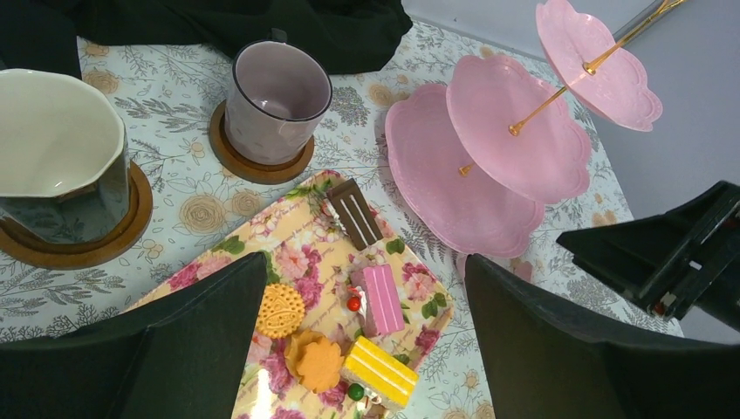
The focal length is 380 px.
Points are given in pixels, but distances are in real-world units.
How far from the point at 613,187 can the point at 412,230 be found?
47.6cm

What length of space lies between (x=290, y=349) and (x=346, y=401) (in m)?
0.075

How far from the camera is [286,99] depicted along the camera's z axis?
39.4cm

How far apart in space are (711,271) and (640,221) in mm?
56

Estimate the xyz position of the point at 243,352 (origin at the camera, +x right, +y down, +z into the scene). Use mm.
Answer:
(-42, 46, 123)

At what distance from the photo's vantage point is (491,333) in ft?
0.387

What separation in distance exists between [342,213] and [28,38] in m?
0.293

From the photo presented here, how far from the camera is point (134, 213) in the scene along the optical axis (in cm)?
31.1

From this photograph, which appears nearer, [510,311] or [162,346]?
[162,346]

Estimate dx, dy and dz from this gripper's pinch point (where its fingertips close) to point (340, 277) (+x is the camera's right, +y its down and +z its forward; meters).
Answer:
(-0.029, 0.045, 0.228)

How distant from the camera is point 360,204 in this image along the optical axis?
37.7cm

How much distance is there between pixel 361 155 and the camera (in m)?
0.458

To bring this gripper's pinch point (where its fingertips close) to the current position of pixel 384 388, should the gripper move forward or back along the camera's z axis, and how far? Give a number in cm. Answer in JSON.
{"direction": "forward", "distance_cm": 16.9}

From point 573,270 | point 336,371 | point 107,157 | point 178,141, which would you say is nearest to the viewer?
point 107,157

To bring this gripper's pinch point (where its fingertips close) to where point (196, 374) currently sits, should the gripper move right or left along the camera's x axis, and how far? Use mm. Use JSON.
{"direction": "left", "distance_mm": 40}

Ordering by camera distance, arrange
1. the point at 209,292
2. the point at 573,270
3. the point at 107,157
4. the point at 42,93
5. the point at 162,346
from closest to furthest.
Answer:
the point at 162,346
the point at 209,292
the point at 42,93
the point at 107,157
the point at 573,270

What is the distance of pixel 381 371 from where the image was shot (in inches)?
12.75

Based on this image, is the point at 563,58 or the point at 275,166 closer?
the point at 563,58

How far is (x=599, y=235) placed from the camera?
1.025 ft

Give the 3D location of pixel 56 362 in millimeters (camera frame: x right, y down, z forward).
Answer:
(-42, 20, 50)

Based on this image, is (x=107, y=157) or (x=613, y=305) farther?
(x=613, y=305)

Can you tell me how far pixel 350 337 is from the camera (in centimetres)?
35.7

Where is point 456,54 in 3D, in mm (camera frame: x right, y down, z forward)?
(146, -273, 642)

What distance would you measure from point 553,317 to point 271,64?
0.348 metres

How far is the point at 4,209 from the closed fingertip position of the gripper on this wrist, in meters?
0.202

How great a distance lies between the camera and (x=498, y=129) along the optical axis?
426mm

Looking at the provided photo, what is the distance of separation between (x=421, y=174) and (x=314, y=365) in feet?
0.908
